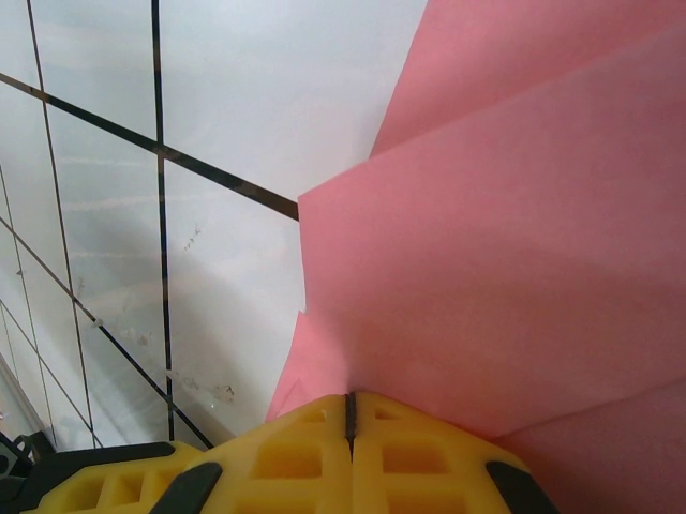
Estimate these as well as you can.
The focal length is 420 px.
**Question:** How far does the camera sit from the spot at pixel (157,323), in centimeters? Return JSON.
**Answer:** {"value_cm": 15.8}

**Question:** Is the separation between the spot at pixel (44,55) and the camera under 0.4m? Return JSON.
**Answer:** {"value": true}

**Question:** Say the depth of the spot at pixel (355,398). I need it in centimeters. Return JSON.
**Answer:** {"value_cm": 8.5}

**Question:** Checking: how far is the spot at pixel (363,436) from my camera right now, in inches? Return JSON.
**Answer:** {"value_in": 2.8}

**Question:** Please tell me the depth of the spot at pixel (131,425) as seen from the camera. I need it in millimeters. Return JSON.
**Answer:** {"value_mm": 210}

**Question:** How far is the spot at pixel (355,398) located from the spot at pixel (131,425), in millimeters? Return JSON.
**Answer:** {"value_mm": 174}

